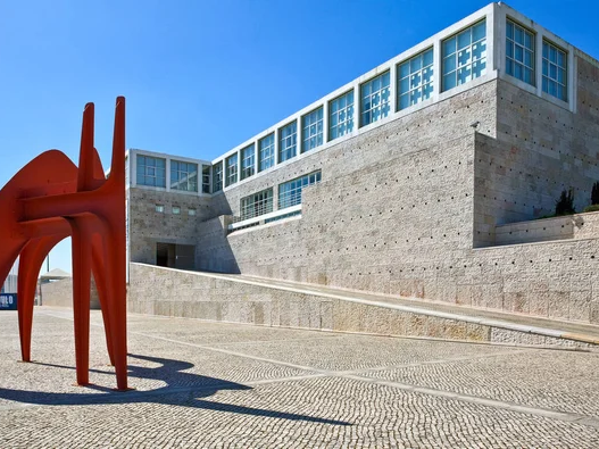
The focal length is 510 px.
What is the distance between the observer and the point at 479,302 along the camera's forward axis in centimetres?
1970

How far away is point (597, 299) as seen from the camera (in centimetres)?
1606

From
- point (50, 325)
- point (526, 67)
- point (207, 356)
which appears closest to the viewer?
point (207, 356)

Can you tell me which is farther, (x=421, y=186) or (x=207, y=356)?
(x=421, y=186)

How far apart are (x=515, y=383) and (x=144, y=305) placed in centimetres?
3039

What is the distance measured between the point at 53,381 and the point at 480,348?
338 inches

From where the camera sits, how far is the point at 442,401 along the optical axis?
245 inches

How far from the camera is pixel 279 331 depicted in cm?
1688

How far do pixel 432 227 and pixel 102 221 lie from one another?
1729cm

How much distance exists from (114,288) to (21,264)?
3427 mm

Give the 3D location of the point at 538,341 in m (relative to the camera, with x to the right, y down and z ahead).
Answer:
(5.36, 2.63, 11.60)

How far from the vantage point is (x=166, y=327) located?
773 inches

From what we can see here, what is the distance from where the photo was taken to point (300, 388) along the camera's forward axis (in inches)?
280

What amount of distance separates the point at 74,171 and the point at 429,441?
7.78m

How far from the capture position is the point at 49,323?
22312 millimetres

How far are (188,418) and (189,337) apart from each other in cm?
1037

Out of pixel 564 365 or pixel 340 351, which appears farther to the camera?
pixel 340 351

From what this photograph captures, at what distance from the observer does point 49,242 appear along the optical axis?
31.8ft

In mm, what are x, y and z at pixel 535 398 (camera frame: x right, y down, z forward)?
(2920, 2149, 6383)

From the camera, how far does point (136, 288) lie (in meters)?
36.6

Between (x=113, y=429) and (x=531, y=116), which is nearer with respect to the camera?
(x=113, y=429)

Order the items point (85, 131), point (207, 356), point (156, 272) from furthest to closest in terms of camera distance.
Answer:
point (156, 272) > point (207, 356) > point (85, 131)

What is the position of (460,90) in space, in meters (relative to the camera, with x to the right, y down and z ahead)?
(7.66, -6.37, 24.47)
